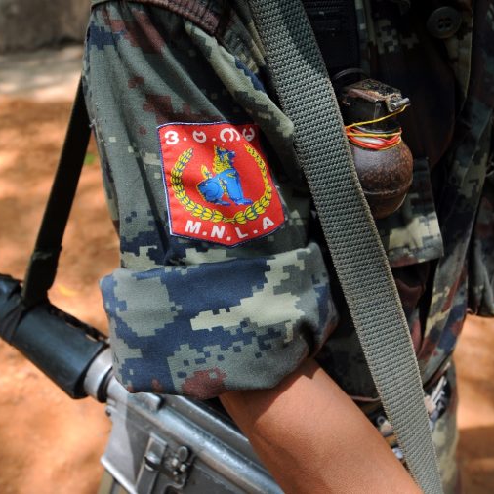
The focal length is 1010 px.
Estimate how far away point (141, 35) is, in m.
0.71
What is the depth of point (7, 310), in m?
1.20
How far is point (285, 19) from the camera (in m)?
0.72
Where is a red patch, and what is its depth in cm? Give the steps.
Position in the image: (218, 183)
Endpoints: (175, 124), (258, 237)
Apparent span = √((258 − 175)² + (237 − 124)²) = 140 px
Real span ≈ 10.0 cm
Distance = focal length × real span / apparent span = 1010 × 10.0 / 140 = 72.1 cm
